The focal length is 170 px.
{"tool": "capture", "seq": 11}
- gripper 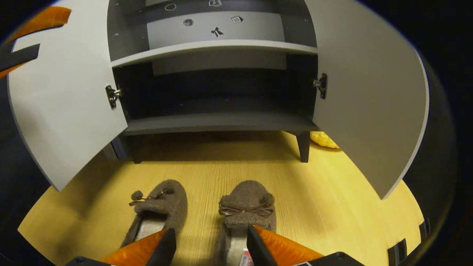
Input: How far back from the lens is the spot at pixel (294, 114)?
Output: 41.1 cm.
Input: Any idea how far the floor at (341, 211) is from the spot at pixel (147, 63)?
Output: 71.8 cm.
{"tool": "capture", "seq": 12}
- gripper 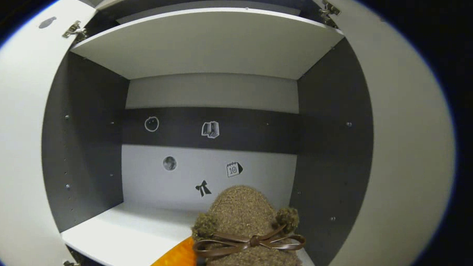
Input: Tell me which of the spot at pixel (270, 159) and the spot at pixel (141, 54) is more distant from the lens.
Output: The spot at pixel (270, 159).
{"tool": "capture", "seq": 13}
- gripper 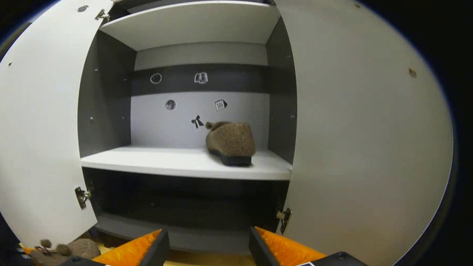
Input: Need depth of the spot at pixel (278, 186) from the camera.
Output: 34.2 cm.
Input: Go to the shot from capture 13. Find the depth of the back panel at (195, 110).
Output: 54.4 cm.
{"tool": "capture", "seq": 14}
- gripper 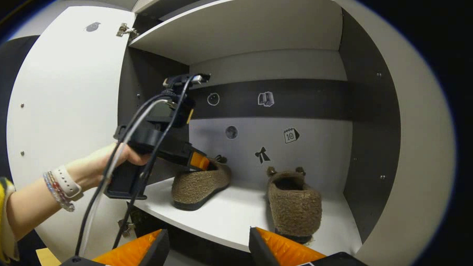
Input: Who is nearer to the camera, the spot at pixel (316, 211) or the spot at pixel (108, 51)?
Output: The spot at pixel (316, 211).
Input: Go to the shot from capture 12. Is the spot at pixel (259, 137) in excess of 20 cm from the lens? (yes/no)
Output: Yes.
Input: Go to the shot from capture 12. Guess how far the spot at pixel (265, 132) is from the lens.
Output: 41.9 cm.
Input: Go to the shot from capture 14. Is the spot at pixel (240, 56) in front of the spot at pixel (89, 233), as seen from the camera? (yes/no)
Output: No.
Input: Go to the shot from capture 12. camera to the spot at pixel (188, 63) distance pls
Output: 37.5 cm.
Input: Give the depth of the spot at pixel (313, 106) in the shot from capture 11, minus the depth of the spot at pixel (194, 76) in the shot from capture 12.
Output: -7.9 cm.
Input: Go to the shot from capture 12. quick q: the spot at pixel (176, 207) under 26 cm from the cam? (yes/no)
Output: No.
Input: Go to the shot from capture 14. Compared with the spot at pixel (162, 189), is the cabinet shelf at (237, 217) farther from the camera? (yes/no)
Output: No.
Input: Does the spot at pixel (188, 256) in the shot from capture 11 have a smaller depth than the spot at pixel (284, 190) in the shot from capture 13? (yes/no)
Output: Yes.
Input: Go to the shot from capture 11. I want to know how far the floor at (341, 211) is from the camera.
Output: 25.1 cm.
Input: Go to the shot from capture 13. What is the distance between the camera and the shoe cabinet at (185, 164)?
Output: 30.0 cm.
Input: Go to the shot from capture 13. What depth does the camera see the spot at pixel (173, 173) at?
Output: 27.6 cm.
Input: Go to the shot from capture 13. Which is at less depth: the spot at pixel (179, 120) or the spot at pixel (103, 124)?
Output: The spot at pixel (103, 124).
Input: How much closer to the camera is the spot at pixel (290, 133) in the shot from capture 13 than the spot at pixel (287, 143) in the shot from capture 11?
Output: 14.0 cm.
